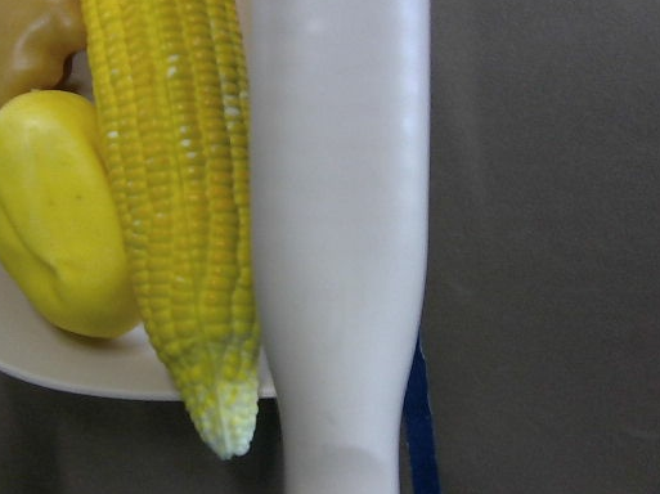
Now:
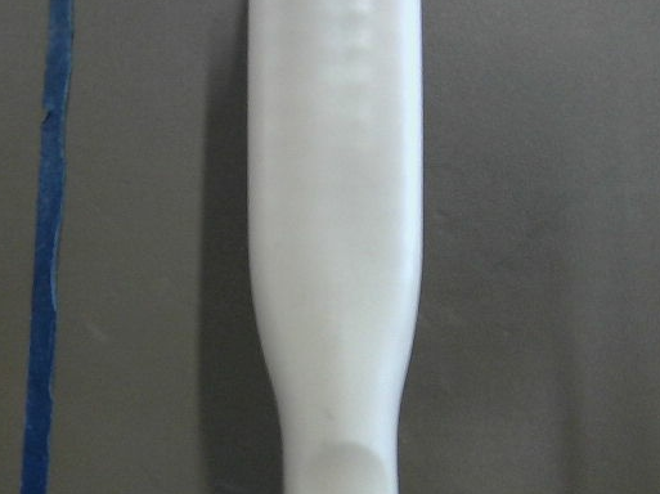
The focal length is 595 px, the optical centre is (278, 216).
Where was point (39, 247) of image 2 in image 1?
hidden
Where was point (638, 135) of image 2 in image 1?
out of view
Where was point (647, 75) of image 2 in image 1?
out of view
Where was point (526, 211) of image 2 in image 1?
out of view
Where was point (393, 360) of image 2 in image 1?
moved
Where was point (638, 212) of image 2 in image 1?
out of view
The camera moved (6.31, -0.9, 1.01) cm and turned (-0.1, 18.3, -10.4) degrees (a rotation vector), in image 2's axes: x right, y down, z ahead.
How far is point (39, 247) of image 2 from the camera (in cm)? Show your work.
Match in image 1: hidden, so can't triangulate
Depth ≈ 21.5 cm
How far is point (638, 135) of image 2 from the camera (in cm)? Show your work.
Match in image 1: out of view, so can't triangulate
Depth ≈ 20.0 cm
